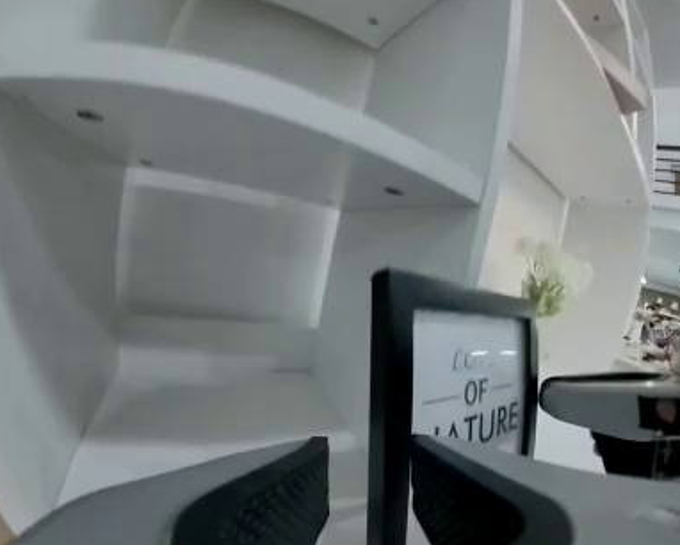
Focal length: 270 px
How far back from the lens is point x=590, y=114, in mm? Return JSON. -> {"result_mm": 295}
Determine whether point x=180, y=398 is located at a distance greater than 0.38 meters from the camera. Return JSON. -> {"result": false}
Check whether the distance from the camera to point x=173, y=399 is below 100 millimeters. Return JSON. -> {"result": false}
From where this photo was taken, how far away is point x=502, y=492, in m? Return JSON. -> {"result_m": 0.050}
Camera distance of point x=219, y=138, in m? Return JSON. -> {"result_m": 0.143}
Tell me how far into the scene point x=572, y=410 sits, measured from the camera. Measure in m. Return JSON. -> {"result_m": 0.112}
